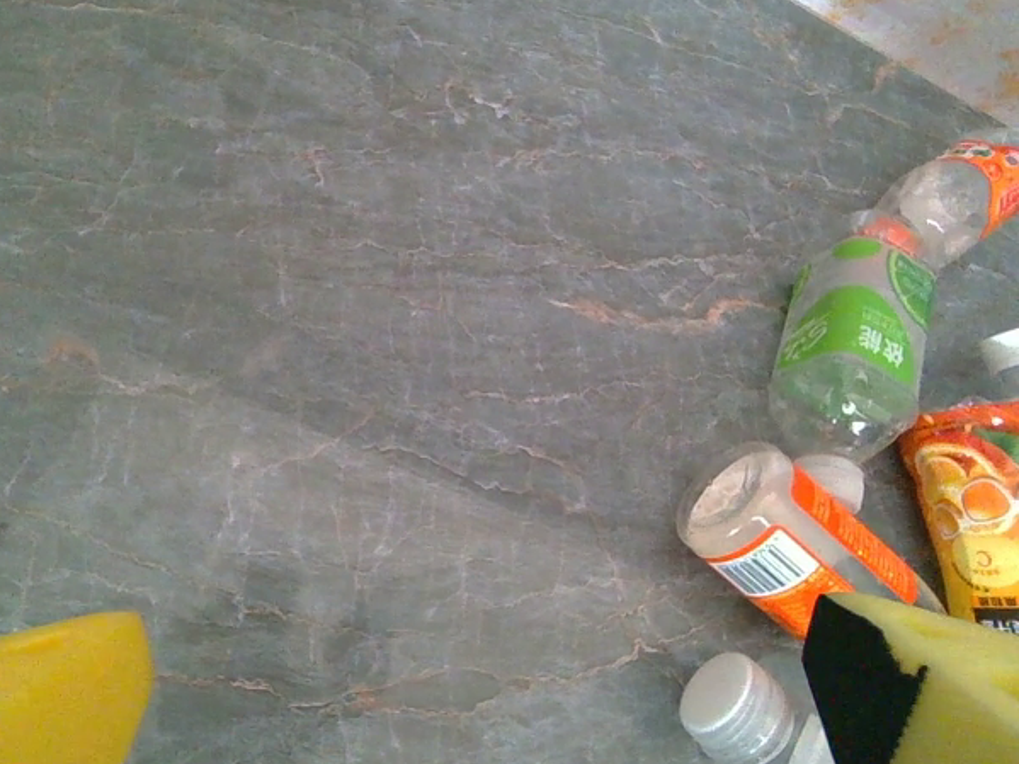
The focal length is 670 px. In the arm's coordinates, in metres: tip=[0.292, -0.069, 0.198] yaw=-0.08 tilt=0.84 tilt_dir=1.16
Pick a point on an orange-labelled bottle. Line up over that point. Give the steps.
Orange-labelled bottle: pixel (790, 543)
Spot straight below the gripper: (319, 621)
Gap right in the image ≈ 0.176 m
Gap up in the image ≈ 0.027 m
Image right, in the arm's axes = (cos(yaw), sin(yaw)) = (cos(-0.08), sin(-0.08)) = (0.997, -0.080)
Image up, in the arm's axes = (-sin(yaw), cos(yaw)) = (0.080, 0.997)
Move = gap right × image right + gap up × image up = 0.176 × (0.997, -0.080) + 0.027 × (0.080, 0.997) = (0.178, 0.013) m
New position = tip + move = (0.292, -0.069) + (0.178, 0.013) = (0.470, -0.056) m
Length of the move = √(0.178² + 0.013²) = 0.178 m
Lined up already (within 0.02 m)? 0.178 ≥ 0.02, so no
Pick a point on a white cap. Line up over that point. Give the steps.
White cap: pixel (734, 710)
Spot straight below the gripper: (319, 621)
Gap right in the image ≈ 0.154 m
Gap up in the image ≈ -0.035 m
Image right, in the arm's axes = (cos(yaw), sin(yaw)) = (cos(-0.08), sin(-0.08)) = (0.997, -0.080)
Image up, in the arm's axes = (-sin(yaw), cos(yaw)) = (0.080, 0.997)
Move = gap right × image right + gap up × image up = 0.154 × (0.997, -0.080) + (-0.035) × (0.080, 0.997) = (0.151, -0.047) m
New position = tip + move = (0.292, -0.069) + (0.151, -0.047) = (0.443, -0.116) m
Length of the move = √(0.151² + (-0.047)²) = 0.158 m
Lined up already (within 0.02 m)? 0.158 ≥ 0.02, so no
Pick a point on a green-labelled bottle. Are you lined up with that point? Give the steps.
Green-labelled bottle: pixel (849, 330)
Spot straight below the gripper: (319, 621)
Gap right in the image ≈ 0.236 m
Gap up in the image ≈ 0.129 m
Image right, in the arm's axes = (cos(yaw), sin(yaw)) = (cos(-0.08), sin(-0.08)) = (0.997, -0.080)
Image up, in the arm's axes = (-sin(yaw), cos(yaw)) = (0.080, 0.997)
Move = gap right × image right + gap up × image up = 0.236 × (0.997, -0.080) + 0.129 × (0.080, 0.997) = (0.246, 0.110) m
New position = tip + move = (0.292, -0.069) + (0.246, 0.110) = (0.538, 0.041) m
Length of the move = √(0.246² + 0.110²) = 0.269 m
Lined up (within 0.02 m)? 0.269 ≥ 0.02, so no
